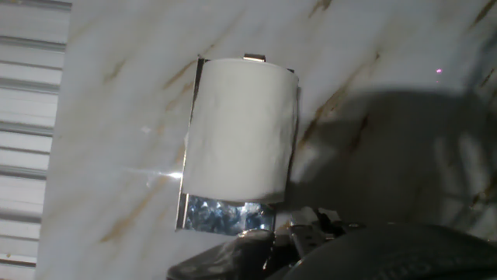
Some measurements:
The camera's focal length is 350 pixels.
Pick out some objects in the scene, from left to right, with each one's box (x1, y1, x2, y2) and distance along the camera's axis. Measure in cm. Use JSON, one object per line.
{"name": "silver metal holder", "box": [176, 54, 276, 236], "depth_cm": 36.5}
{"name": "white paper roll", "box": [183, 59, 298, 203], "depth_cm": 26.2}

